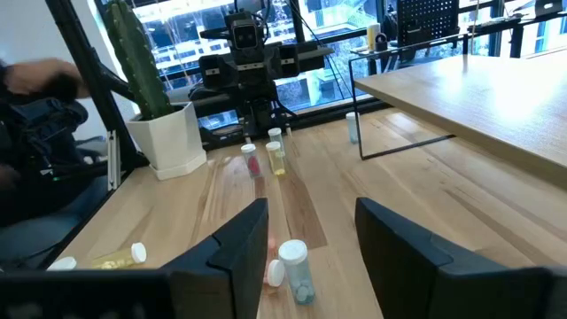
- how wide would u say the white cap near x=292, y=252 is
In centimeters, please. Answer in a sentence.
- The white cap near x=292, y=252 is roughly 2.6 cm across.
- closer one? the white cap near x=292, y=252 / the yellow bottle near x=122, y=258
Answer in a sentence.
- Comparing the white cap near x=292, y=252 and the yellow bottle near x=122, y=258, the smaller distance from the camera belongs to the white cap.
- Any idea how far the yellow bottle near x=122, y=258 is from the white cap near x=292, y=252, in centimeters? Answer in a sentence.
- The vector from the yellow bottle near x=122, y=258 to the white cap near x=292, y=252 has a length of 27.6 cm.
